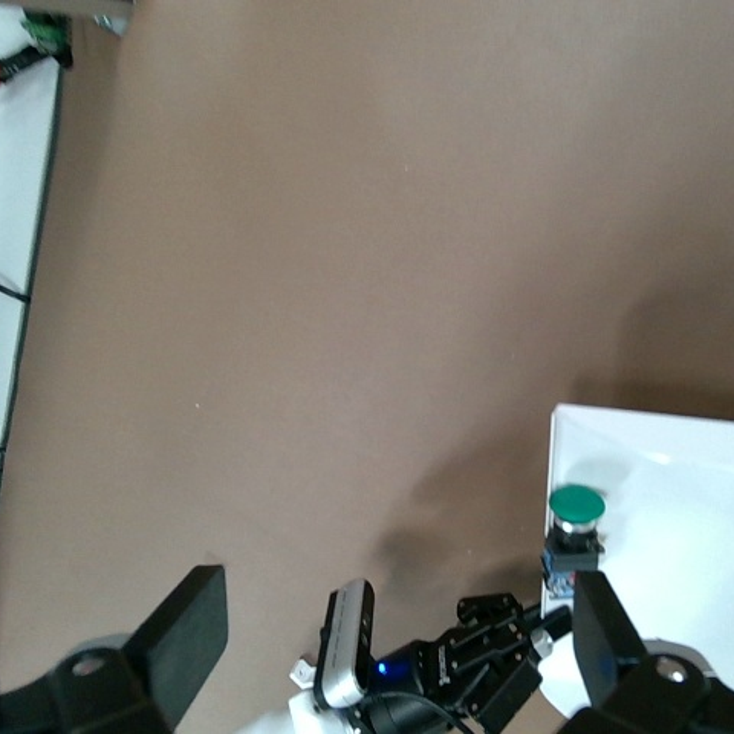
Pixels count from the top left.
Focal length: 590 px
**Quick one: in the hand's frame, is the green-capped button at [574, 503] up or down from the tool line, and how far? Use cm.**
5.9 cm down

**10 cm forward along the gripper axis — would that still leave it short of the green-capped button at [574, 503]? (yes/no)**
yes

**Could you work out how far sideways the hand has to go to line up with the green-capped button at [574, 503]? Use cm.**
10.1 cm to the right

